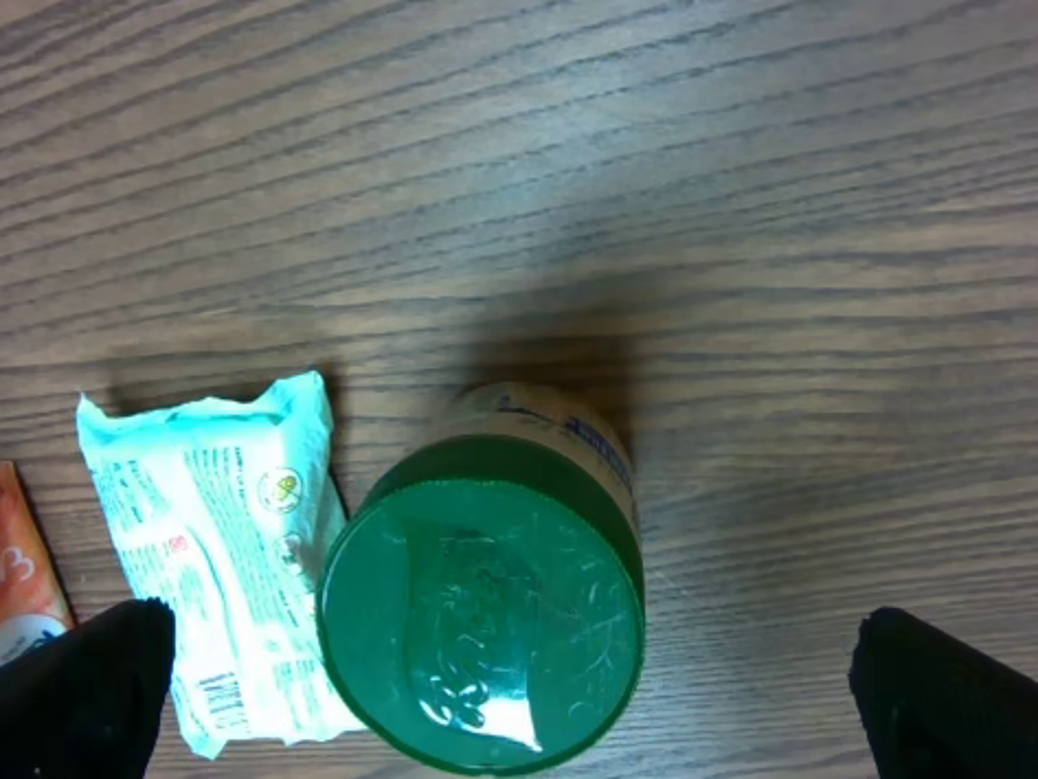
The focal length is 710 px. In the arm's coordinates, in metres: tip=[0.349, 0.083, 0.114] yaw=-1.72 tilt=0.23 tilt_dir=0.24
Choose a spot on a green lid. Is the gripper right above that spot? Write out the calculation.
Green lid: pixel (483, 573)
Spot straight below the gripper: (535, 531)
Error right in the picture ≈ -0.010 m
Error up in the picture ≈ -0.009 m
Picture right, in the arm's axes = (cos(yaw), sin(yaw)) = (cos(-1.72), sin(-1.72)) = (-0.149, -0.989)
Picture up, in the arm's axes = (-sin(yaw), cos(yaw)) = (0.989, -0.149)
Move = error right × picture right + error up × picture up = -0.010 × (-0.149, -0.989) + (-0.009) × (0.989, -0.149) = (-0.007, 0.011) m
Goal = tip + move = (0.349, 0.083) + (-0.007, 0.011) = (0.342, 0.094) m
Distance to move = √((-0.007)² + 0.011²) = 0.013 m
Lined up (within 0.02 m)? 0.013 < 0.02, so yes
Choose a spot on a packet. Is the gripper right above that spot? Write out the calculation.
Packet: pixel (209, 468)
Spot straight below the gripper: (535, 531)
Error right in the picture ≈ -0.096 m
Error up in the picture ≈ -0.012 m (measured parallel to the ground, though from here the point appears above the landing spot)
Picture right, in the arm's axes = (cos(yaw), sin(yaw)) = (cos(-1.72), sin(-1.72)) = (-0.149, -0.989)
Picture up, in the arm's axes = (-sin(yaw), cos(yaw)) = (0.989, -0.149)
Move = error right × picture right + error up × picture up = -0.096 × (-0.149, -0.989) + (-0.012) × (0.989, -0.149) = (0.002, 0.097) m
Goal = tip + move = (0.349, 0.083) + (0.002, 0.097) = (0.351, 0.180) m
Distance to move = √(0.002² + 0.097²) = 0.097 m
Lined up (within 0.02 m)? 0.097 ≥ 0.02, so no
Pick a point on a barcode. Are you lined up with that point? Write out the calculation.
Barcode: pixel (220, 687)
Spot straight below the gripper: (535, 531)
Error right in the picture ≈ -0.105 m
Error up in the picture ≈ -0.091 m
Picture right, in the arm's axes = (cos(yaw), sin(yaw)) = (cos(-1.72), sin(-1.72)) = (-0.149, -0.989)
Picture up, in the arm's axes = (-sin(yaw), cos(yaw)) = (0.989, -0.149)
Move = error right × picture right + error up × picture up = -0.105 × (-0.149, -0.989) + (-0.091) × (0.989, -0.149) = (-0.074, 0.117) m
Goal = tip + move = (0.349, 0.083) + (-0.074, 0.117) = (0.275, 0.200) m
Distance to move = √((-0.074)² + 0.117²) = 0.138 m
Lined up (within 0.02 m)? 0.138 ≥ 0.02, so no
